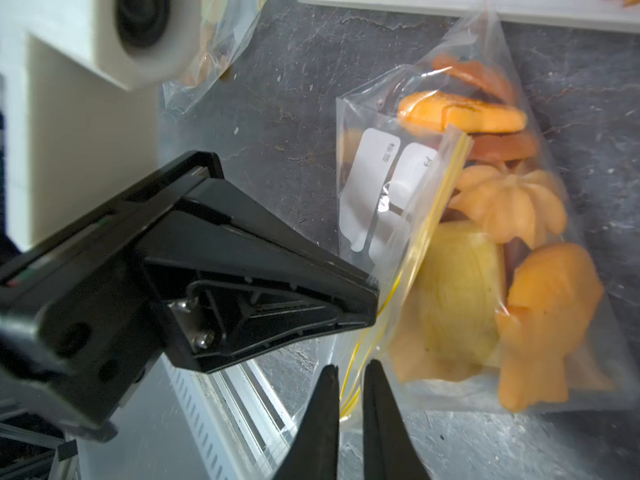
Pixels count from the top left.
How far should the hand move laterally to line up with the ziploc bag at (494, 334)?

5.5cm right

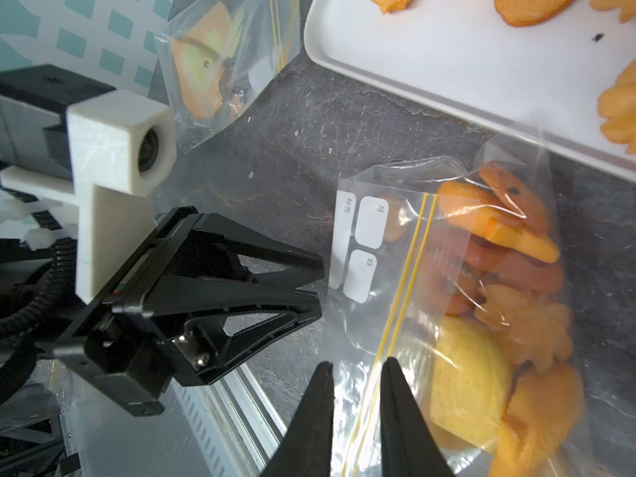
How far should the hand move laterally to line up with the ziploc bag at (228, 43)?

14.9cm left

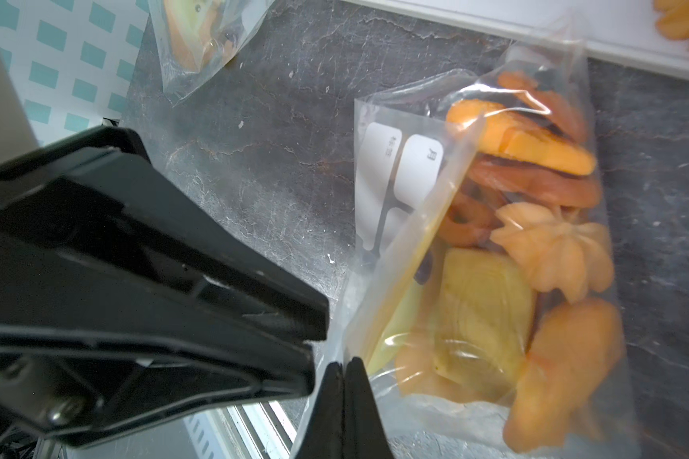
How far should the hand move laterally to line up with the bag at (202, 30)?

15.3cm left

